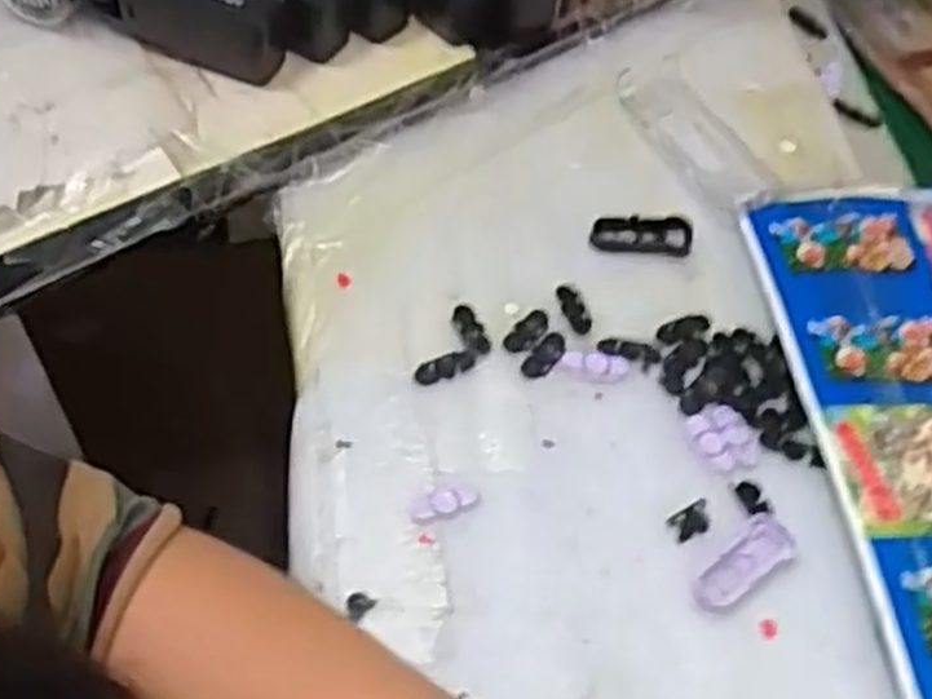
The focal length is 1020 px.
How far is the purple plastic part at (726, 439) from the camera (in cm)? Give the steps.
Edges: (687, 438), (758, 438)
Actual size ≈ 3.1 cm
Apparent size = 758 - 687 = 71 px
Distance = focal length * actual size / apparent size = 1020 * 3.1 / 71 = 44.5 cm
